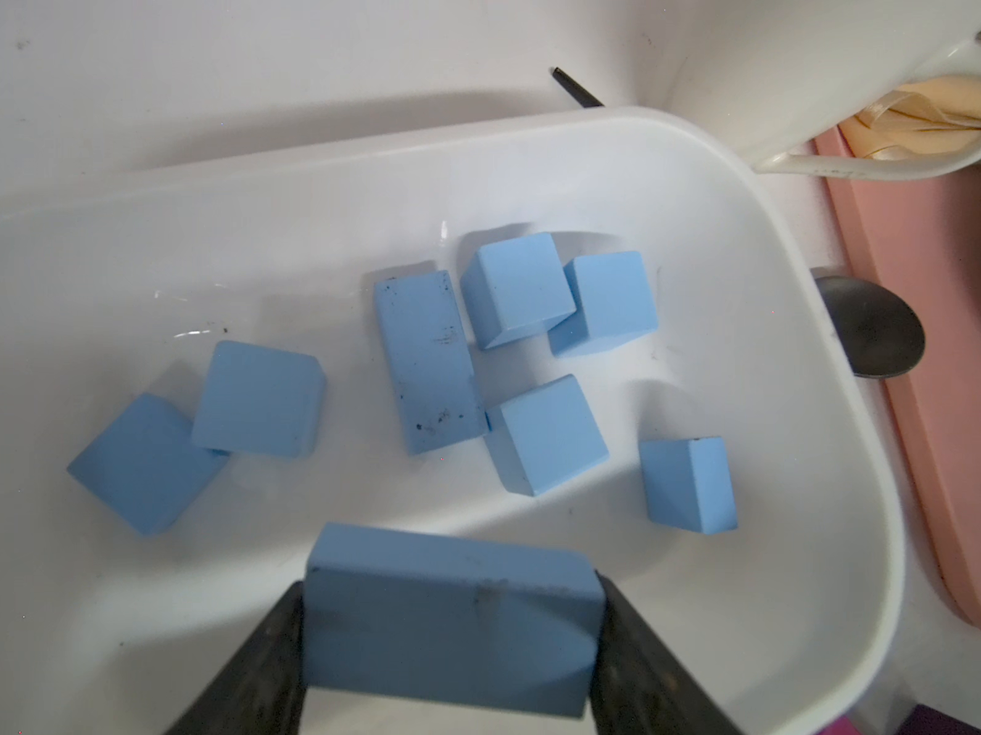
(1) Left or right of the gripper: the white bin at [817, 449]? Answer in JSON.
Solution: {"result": "right"}
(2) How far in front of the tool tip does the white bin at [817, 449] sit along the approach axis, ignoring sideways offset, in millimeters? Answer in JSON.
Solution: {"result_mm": 43}
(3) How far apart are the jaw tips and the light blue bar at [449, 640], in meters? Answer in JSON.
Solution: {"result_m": 0.011}
